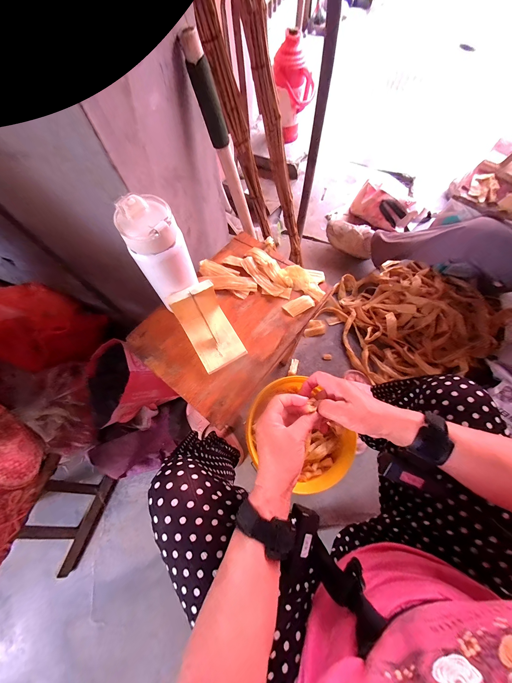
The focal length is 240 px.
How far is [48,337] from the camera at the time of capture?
645 millimetres

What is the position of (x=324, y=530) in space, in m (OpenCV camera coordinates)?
(0.183, 0.504, 0.633)

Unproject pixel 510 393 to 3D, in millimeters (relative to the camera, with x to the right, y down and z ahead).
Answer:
(652, 133, 606)

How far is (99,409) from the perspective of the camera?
582 millimetres

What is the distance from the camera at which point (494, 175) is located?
68.9 cm

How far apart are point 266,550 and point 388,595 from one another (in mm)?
153

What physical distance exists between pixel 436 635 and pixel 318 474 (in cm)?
39.8

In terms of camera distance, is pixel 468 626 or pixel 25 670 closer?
pixel 468 626

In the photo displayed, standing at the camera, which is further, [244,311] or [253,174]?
[253,174]

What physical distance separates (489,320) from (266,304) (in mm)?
865

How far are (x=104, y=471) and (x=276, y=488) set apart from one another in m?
0.626

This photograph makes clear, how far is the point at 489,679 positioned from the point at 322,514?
0.572 m

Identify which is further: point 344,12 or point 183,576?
point 344,12

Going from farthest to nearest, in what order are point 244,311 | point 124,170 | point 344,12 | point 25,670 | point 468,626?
point 344,12 > point 25,670 > point 244,311 > point 124,170 > point 468,626

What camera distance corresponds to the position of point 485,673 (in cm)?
15.7

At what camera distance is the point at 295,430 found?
304 millimetres

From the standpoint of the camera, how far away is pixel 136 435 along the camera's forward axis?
62.0 cm

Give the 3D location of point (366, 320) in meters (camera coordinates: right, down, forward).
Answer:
(0.397, -0.076, 0.851)

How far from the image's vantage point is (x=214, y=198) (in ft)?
1.714

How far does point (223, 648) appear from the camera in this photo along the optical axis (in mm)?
218

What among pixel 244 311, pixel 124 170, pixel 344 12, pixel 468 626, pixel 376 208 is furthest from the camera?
pixel 344 12

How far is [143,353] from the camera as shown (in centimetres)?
41.4

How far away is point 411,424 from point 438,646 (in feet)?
0.580
